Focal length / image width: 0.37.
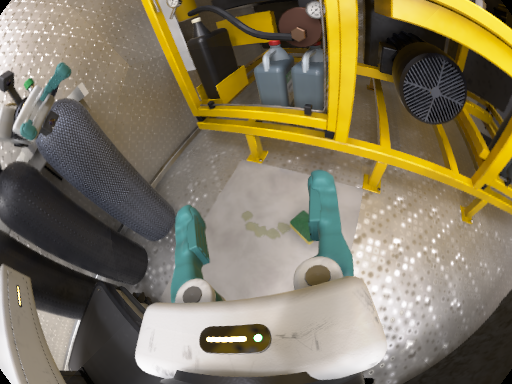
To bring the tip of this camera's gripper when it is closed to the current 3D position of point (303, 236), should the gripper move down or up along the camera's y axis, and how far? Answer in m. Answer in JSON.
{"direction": "down", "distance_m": 0.128}

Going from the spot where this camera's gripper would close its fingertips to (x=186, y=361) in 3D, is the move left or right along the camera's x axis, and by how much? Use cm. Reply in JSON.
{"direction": "left", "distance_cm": 1.6}

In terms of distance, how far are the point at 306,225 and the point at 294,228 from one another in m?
0.039

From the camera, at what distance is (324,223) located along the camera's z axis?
80mm

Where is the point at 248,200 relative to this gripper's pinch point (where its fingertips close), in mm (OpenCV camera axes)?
(-26, 26, 570)

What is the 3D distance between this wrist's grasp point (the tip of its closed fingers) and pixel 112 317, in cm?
47.7

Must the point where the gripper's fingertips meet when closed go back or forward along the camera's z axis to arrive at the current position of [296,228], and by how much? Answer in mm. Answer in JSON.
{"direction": "forward", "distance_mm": 438}

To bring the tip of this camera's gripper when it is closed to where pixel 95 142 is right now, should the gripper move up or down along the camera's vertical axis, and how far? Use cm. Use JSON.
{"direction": "up", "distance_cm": 13.4}

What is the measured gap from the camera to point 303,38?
1.167 feet

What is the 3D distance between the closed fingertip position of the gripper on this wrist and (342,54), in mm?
416

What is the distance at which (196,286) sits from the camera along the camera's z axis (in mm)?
69

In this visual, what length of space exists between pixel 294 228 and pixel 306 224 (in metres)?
0.040

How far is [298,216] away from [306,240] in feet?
0.268

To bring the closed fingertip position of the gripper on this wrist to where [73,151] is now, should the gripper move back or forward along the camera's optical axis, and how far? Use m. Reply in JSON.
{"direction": "forward", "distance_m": 0.169}

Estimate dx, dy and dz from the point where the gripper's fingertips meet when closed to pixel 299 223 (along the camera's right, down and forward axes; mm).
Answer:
(138, 92, 445)

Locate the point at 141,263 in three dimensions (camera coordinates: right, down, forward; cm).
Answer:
(-42.9, 26.8, 57.7)

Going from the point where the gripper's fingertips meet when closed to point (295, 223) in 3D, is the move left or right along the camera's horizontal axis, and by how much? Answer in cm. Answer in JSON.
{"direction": "right", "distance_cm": 12.5}

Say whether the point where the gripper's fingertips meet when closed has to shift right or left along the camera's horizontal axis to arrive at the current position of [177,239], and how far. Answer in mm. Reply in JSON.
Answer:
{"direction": "left", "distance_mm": 44}

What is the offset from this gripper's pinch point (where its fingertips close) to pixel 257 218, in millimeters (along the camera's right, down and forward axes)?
(7, 86, 521)

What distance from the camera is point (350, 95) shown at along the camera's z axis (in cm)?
38.8
